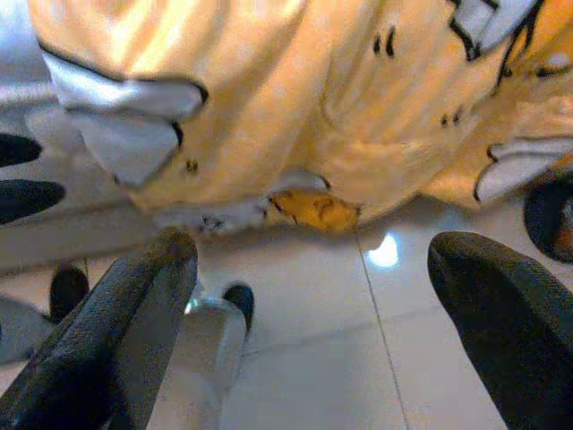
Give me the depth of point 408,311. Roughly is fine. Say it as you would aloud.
seventy-three centimetres

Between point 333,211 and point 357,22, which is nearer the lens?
point 357,22

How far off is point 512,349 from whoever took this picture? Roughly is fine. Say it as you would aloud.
seven centimetres

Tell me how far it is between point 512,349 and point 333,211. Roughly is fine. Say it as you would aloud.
fifty-one centimetres

